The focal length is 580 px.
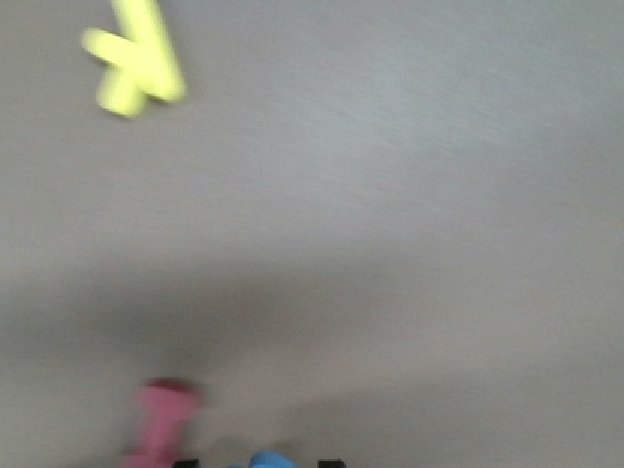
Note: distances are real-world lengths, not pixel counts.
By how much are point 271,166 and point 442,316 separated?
0.069 meters

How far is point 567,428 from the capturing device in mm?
180

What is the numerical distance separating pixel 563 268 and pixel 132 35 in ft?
0.471

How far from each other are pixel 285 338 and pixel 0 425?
0.094 m

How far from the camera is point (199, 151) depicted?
0.568ft

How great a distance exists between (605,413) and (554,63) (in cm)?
10.9

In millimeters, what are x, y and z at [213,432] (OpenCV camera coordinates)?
(-31, 62, 176)

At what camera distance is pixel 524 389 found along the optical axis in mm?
179

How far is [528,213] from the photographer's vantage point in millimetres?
177

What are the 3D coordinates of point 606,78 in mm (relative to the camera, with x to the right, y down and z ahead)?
(87, -46, 176)

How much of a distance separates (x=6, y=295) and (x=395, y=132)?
0.128 metres

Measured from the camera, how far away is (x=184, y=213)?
0.570ft

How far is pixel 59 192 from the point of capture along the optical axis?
0.565 feet

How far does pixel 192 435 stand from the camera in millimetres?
176

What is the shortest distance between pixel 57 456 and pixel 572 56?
199mm

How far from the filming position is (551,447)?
180 mm

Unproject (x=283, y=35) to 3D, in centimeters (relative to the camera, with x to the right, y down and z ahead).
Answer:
(-0.8, -5.8, 17.3)

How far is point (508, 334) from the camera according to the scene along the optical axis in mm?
178
